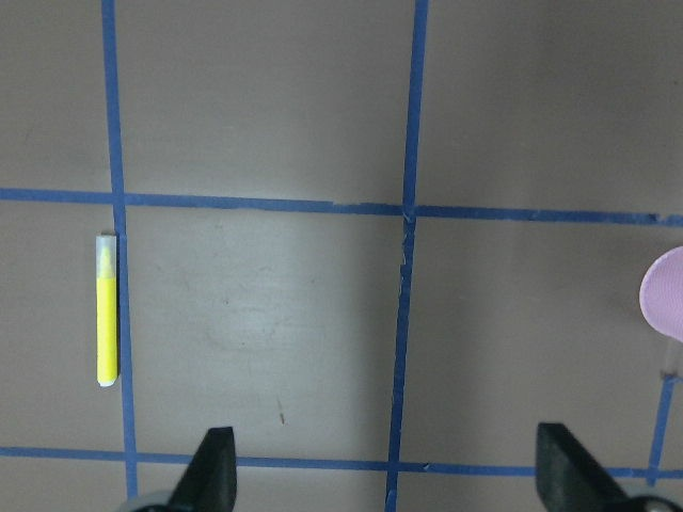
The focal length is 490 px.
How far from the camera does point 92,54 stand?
0.386m

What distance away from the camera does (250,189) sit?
40.6 cm

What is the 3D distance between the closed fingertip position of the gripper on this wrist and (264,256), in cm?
27.5

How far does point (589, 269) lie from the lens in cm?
41.9

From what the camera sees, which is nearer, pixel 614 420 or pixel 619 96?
pixel 619 96

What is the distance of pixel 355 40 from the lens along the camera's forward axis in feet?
1.259

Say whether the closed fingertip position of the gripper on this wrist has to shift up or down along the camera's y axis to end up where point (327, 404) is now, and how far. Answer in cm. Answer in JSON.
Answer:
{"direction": "down", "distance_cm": 7.4}

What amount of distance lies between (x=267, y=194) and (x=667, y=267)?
33.9 cm

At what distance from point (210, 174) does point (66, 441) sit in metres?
0.281

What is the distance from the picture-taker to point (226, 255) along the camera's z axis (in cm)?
41.7

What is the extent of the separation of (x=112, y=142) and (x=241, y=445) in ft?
0.936

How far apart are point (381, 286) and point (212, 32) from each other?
243mm

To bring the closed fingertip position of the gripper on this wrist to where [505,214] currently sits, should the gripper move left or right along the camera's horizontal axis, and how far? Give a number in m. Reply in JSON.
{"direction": "right", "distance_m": 0.121}

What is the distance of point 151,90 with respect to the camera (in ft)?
1.284

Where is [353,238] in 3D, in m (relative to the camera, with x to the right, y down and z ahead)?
(0.008, -0.016, 0.414)

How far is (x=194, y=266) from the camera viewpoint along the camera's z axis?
41.9 centimetres

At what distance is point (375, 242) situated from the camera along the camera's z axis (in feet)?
1.361

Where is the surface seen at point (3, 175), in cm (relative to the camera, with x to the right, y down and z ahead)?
(-27.9, -6.8, 40.4)

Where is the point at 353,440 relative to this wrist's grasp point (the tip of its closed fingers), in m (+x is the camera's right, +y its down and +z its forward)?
(-0.004, 0.108, 0.290)

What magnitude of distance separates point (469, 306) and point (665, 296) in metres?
0.163

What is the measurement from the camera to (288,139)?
1.308ft

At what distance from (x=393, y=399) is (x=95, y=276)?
0.915ft

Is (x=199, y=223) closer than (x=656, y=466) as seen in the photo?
Yes

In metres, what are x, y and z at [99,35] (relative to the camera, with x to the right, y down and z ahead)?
(-0.190, -0.173, 0.383)
